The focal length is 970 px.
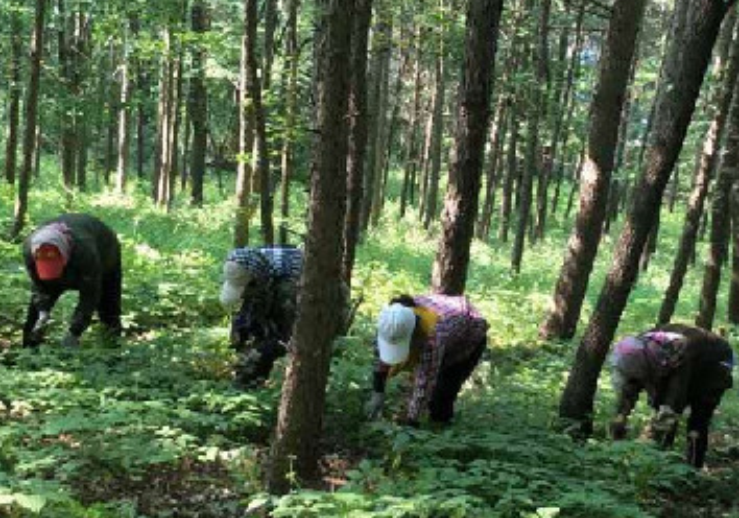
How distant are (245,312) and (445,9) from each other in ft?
38.4

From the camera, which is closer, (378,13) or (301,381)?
(301,381)

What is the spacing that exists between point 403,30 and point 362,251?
8.00m

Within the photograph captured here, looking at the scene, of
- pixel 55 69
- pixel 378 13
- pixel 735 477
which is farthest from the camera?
pixel 55 69

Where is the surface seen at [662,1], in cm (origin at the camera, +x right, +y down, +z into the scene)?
(1086, -952, 3574)

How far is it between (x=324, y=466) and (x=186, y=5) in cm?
1569

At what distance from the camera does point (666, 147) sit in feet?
28.7

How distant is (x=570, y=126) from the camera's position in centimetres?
3878

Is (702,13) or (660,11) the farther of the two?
(660,11)

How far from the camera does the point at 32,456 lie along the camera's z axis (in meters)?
6.43

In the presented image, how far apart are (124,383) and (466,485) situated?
346 centimetres

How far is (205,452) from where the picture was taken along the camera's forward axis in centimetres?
685

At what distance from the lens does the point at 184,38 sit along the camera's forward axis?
16.8 m

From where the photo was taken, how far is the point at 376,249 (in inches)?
928

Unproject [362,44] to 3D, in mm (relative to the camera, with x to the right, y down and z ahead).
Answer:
(-23, -1737, 8346)

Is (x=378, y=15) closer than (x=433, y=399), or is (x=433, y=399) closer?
(x=433, y=399)

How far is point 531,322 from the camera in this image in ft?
51.1

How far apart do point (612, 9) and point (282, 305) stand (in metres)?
4.45

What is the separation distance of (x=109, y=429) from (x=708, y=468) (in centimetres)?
591

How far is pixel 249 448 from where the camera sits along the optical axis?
7.63 metres

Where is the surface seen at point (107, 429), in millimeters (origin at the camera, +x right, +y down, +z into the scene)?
(-1818, 1222, 7169)

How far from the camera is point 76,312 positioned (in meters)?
10.2

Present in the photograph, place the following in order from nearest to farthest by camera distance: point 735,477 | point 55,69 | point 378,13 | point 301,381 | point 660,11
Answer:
1. point 301,381
2. point 735,477
3. point 378,13
4. point 55,69
5. point 660,11
